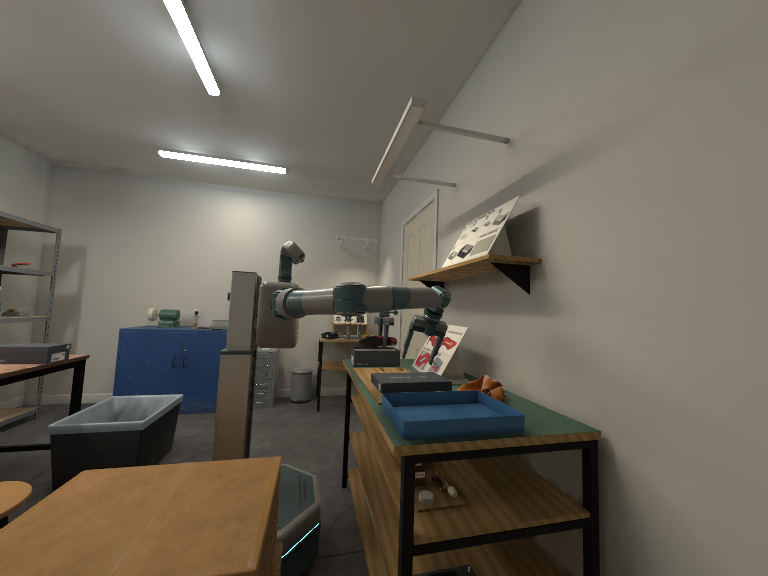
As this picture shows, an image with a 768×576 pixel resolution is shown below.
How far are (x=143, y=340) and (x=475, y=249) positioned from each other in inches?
130.51

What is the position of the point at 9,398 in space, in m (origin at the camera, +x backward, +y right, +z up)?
(-2.927, -3.729, -1.100)

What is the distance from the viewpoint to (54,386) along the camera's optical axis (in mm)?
3137

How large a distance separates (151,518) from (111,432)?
4.808 ft

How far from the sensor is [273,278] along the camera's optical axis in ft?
12.236

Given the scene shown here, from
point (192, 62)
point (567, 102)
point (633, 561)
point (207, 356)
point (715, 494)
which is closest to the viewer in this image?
point (715, 494)

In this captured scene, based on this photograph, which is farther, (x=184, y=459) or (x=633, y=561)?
(x=184, y=459)

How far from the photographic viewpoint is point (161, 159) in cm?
305.3

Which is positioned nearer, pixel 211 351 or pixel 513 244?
pixel 513 244

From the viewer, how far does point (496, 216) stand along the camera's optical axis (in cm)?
129.5

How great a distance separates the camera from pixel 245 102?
214.2 centimetres

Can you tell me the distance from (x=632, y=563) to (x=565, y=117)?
4.619 feet

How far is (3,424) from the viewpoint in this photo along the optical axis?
2.432m

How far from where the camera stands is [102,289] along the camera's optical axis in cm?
329.2

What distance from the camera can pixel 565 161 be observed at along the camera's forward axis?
3.546 ft

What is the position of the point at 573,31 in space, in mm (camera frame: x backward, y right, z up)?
(-1078, 695, 940)

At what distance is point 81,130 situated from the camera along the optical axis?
2580mm

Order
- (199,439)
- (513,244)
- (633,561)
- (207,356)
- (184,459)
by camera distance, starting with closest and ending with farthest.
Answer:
(633,561), (513,244), (184,459), (199,439), (207,356)

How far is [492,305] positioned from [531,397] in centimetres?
45.9

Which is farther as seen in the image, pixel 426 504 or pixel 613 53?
pixel 613 53

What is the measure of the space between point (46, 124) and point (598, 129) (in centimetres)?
400.2

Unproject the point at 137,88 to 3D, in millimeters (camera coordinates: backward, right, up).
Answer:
(-2042, -1712, 1386)

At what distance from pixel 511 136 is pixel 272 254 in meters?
3.115
